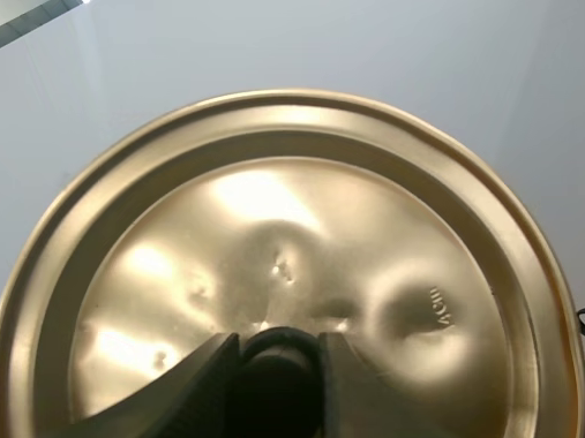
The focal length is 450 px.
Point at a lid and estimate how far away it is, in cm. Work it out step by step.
Position in the image: (313, 211)
Endpoints: (21, 256), (575, 318)
Size in the image = √((575 − 21)² + (318 − 256)²) = 557 px
Actual size ≈ 17.0 cm
Depth = focal length × actual size / size in the image = 450 × 17.0 / 557 = 13.7 cm
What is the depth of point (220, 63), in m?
0.460
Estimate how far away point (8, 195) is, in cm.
42.1
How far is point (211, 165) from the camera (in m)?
0.149
